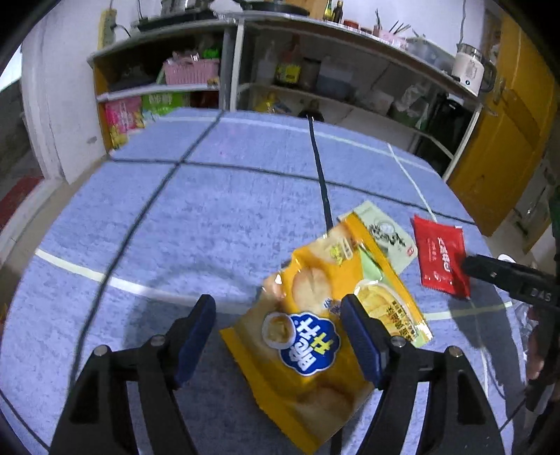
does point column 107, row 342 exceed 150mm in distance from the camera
no

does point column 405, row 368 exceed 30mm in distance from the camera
yes

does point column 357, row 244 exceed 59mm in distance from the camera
yes

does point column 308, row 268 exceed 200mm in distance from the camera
no

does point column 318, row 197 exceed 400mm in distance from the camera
no

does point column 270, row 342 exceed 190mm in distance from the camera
no

